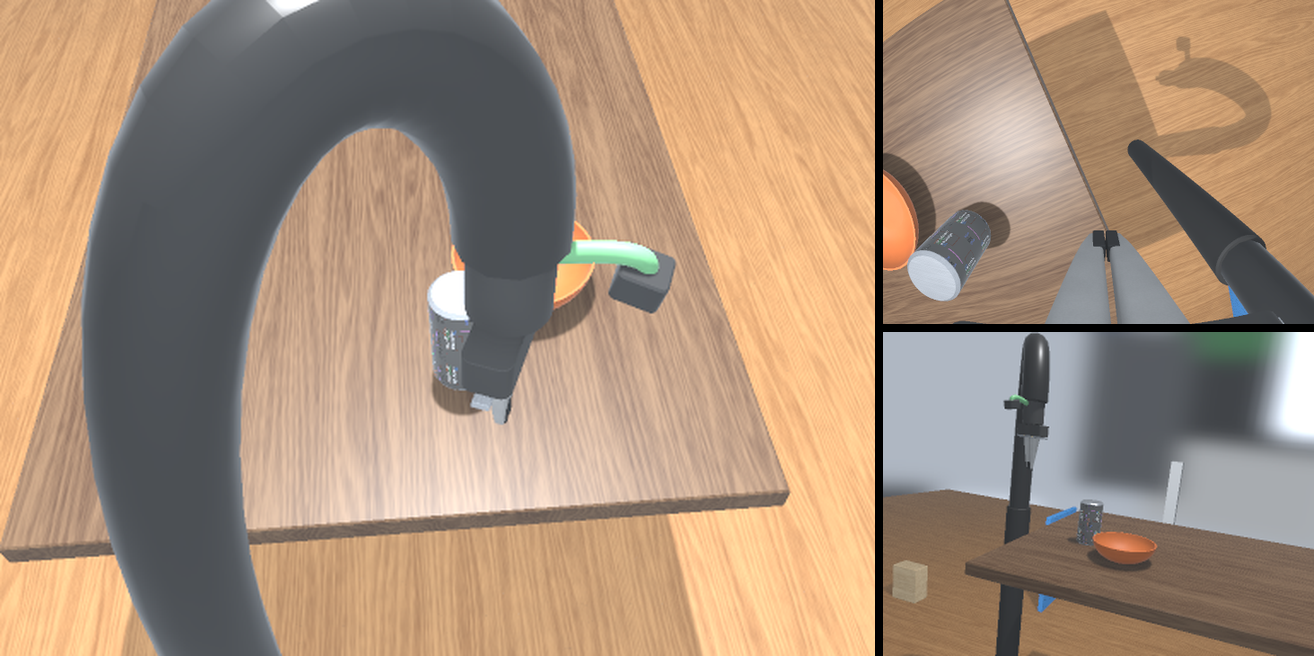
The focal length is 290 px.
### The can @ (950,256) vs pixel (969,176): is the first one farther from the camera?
no

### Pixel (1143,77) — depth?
1.218 meters

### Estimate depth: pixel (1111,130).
1.263 meters

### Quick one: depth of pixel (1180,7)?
1.152 meters

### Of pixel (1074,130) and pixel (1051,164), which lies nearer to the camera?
pixel (1051,164)

